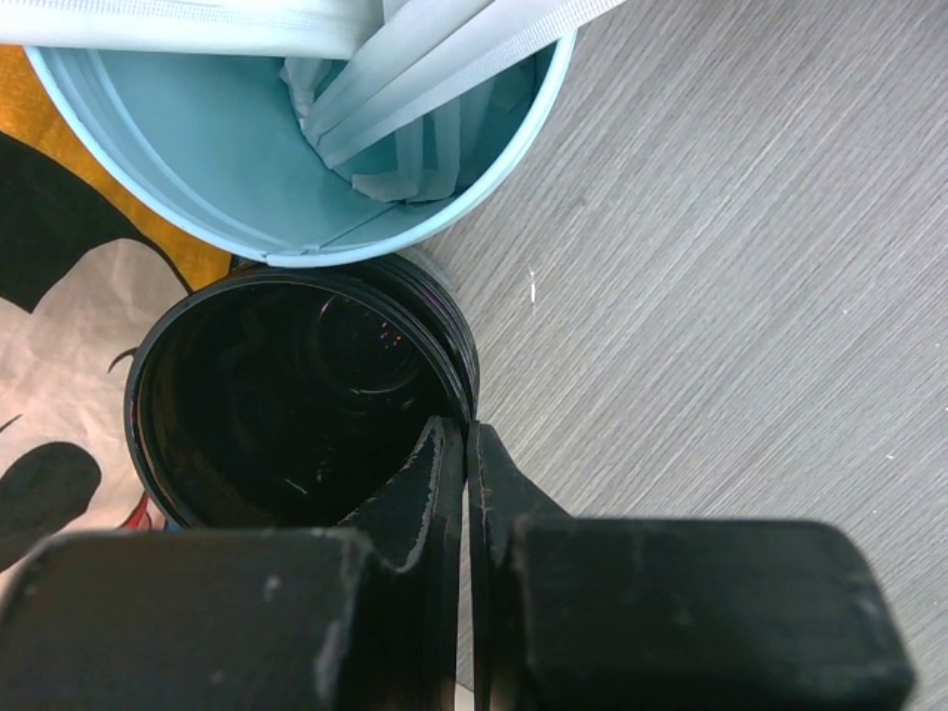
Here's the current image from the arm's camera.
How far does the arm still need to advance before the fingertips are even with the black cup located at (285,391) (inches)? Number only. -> 1.6
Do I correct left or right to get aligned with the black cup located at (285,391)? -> left
